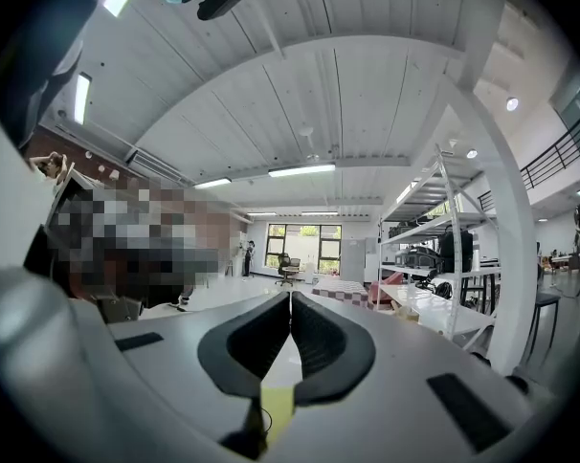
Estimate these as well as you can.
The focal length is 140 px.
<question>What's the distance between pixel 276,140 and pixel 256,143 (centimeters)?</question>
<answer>Estimated: 38.0 cm.</answer>
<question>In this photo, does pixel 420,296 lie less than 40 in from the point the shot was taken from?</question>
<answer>no</answer>
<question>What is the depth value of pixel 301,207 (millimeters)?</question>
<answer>Looks like 4551 mm.</answer>
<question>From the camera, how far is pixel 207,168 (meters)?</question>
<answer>The camera is 3.044 m from pixel 207,168.</answer>
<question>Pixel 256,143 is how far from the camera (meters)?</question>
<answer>About 2.243 m from the camera.</answer>
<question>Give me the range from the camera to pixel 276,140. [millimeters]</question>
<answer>2135 mm.</answer>
